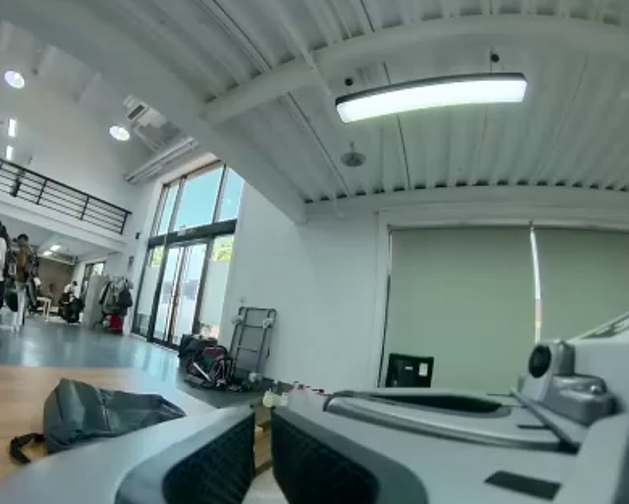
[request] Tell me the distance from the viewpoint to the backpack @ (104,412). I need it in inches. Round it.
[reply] 18 in
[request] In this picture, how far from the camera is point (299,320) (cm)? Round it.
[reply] 308 cm
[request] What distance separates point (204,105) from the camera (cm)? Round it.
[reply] 179 cm
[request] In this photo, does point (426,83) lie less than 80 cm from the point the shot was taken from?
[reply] No
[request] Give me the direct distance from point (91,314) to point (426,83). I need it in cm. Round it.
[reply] 771 cm
